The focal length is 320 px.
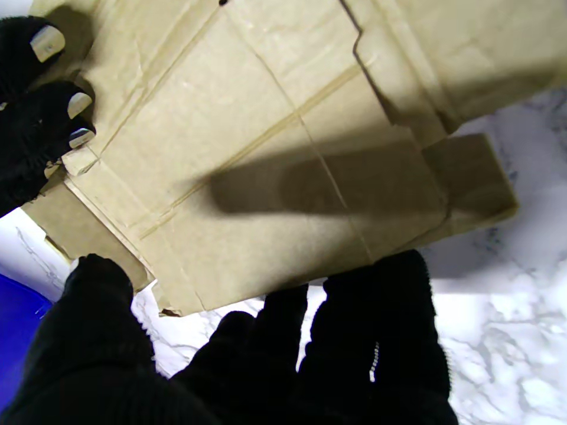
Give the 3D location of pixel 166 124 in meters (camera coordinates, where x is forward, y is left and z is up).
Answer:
(0.126, 0.047, 0.035)

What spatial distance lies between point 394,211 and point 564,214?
0.224 ft

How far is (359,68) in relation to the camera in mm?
95

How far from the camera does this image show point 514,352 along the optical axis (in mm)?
168

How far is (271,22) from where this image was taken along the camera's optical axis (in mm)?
98

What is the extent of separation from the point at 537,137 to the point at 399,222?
0.053 meters

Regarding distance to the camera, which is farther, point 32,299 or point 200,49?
point 32,299

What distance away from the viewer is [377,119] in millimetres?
98

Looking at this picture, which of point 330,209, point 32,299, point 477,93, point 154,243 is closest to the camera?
point 477,93

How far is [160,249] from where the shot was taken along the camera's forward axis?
16.5cm

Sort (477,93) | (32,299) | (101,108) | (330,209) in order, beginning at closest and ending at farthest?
1. (477,93)
2. (330,209)
3. (101,108)
4. (32,299)

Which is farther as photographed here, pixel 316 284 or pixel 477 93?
pixel 316 284

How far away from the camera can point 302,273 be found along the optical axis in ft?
0.432

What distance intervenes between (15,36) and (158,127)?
0.176 ft

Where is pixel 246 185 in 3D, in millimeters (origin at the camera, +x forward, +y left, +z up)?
(125, 15, 11)

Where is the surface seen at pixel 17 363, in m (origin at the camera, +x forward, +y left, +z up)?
(0.241, 0.226, -0.129)

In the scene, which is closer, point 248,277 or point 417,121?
point 417,121

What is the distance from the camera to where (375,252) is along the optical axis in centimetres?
11.5

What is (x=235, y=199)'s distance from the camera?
0.130 meters

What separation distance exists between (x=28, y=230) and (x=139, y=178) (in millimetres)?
148

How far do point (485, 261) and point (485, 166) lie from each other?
0.062 metres

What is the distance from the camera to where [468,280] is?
0.500 ft

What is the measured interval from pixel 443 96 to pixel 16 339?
1.104 ft
